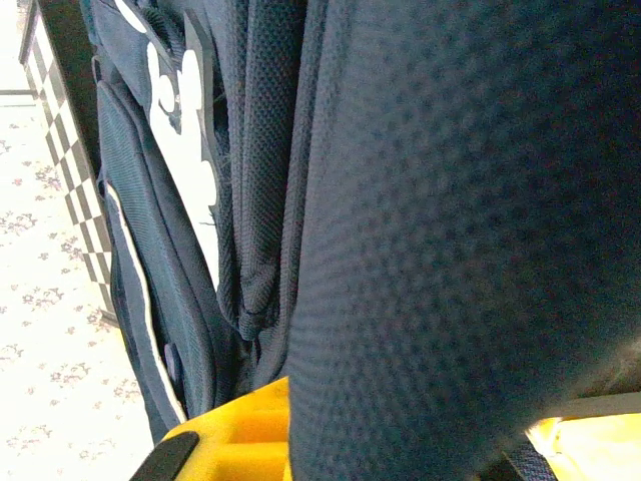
what is distance of pixel column 0, row 187 to the camera
Measure in centimetres.
55.4

the depth at pixel column 17, row 181 in centimetres?
56.7

Say the depth of pixel column 2, row 124. Measure in centimetres.
57.3

Estimate how far from the lens pixel column 122, row 398 is. Measure in centimetres.
57.5

Check whether the distance from the camera to pixel column 127, row 406 is below 90 cm. Reply YES or NO.
YES.

Let me know the depth of pixel column 26, row 198. Measure in centimetres.
56.8

What's the camera's distance to pixel column 59, row 299 in centimetres?
56.1

